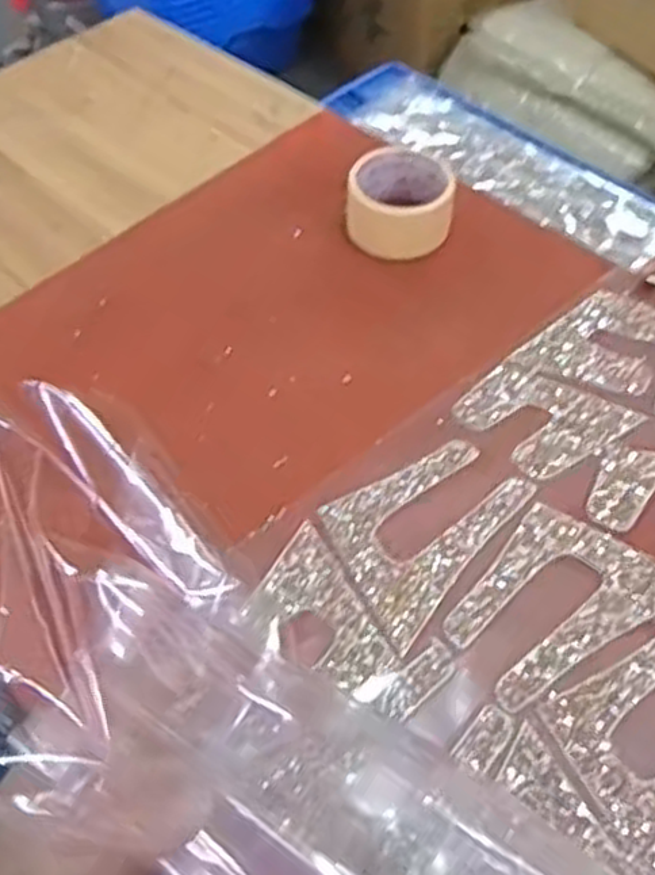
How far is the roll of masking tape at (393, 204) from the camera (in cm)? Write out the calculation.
Edge pixels: (400, 146), (400, 261)
Physical size: about 10.0 cm
Apparent size = 261 - 146 = 115 px
Focal length: about 930 px
Depth = focal length * physical size / apparent size = 930 * 10.0 / 115 = 80.9 cm
